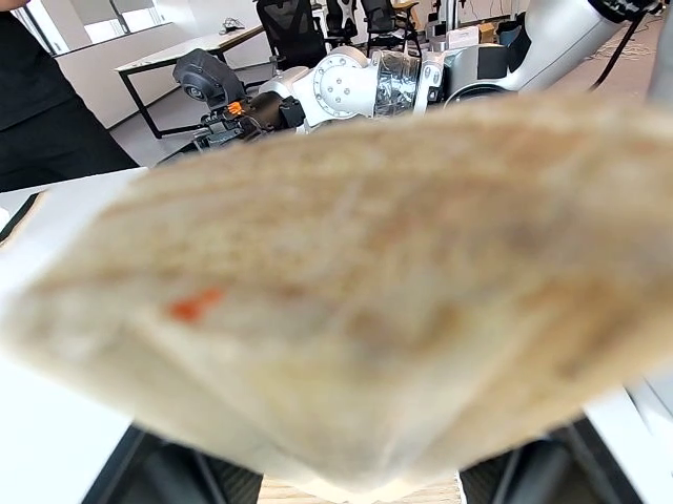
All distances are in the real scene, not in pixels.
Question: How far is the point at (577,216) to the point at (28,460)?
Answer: 430 mm.

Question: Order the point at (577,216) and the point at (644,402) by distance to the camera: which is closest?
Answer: The point at (577,216).

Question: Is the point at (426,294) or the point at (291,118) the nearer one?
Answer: The point at (426,294).

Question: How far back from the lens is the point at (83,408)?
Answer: 307 mm.

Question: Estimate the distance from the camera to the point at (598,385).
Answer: 40 mm.

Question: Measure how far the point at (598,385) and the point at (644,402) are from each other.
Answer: 253 mm.

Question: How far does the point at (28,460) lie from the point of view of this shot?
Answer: 276 mm.

